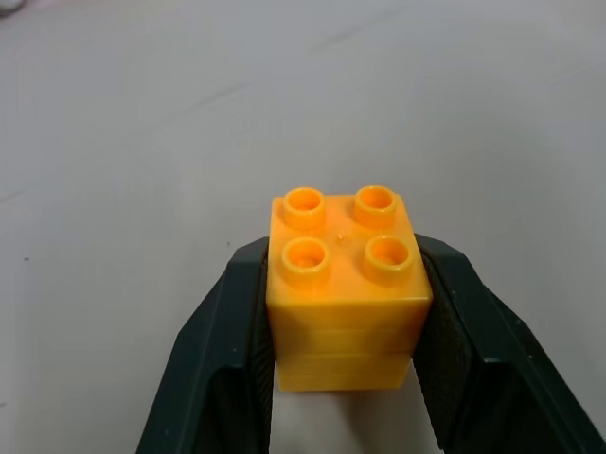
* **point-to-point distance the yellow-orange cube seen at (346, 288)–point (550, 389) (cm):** 3.6
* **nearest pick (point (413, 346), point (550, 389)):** point (550, 389)
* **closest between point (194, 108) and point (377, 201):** point (377, 201)
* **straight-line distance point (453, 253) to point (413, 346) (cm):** 2.2
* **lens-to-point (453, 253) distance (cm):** 7.9
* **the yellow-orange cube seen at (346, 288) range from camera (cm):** 7.1
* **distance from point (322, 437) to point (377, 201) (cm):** 5.9
